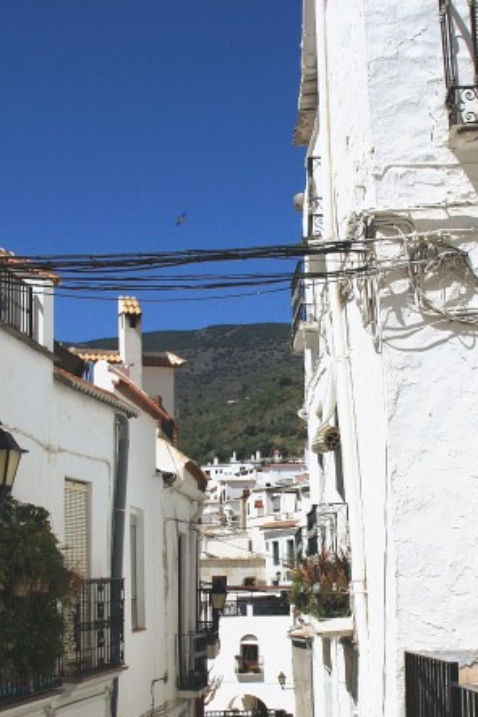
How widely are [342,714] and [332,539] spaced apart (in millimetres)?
2644

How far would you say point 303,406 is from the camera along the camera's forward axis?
670 inches

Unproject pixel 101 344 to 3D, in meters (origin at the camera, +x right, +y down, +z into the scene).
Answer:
(-3.18, -0.30, 28.74)

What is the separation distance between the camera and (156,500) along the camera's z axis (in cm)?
1870

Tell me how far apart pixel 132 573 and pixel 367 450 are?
29.0 feet

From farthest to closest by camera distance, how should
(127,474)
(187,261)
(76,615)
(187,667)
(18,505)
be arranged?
1. (187,667)
2. (127,474)
3. (76,615)
4. (18,505)
5. (187,261)

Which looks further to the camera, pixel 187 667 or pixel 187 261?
pixel 187 667

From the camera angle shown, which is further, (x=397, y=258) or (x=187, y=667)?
(x=187, y=667)

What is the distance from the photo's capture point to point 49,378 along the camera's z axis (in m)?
12.8

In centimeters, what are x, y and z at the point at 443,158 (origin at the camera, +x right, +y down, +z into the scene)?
(137, -134, 831)

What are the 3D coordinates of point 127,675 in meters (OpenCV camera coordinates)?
(-1.46, 4.12, 15.83)

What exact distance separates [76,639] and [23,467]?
2007 mm

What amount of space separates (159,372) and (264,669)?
985 inches

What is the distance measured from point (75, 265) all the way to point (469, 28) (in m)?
3.12

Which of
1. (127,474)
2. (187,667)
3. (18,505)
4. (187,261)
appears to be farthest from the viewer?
(187,667)

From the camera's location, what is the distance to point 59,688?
11522mm

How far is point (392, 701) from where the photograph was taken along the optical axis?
312 inches

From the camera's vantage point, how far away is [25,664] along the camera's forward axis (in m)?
10.2

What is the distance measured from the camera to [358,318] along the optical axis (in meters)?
8.87

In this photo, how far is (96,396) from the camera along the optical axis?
14692mm

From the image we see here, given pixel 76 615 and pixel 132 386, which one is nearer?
pixel 76 615

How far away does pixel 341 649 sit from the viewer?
11097mm

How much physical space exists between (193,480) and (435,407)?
580 inches
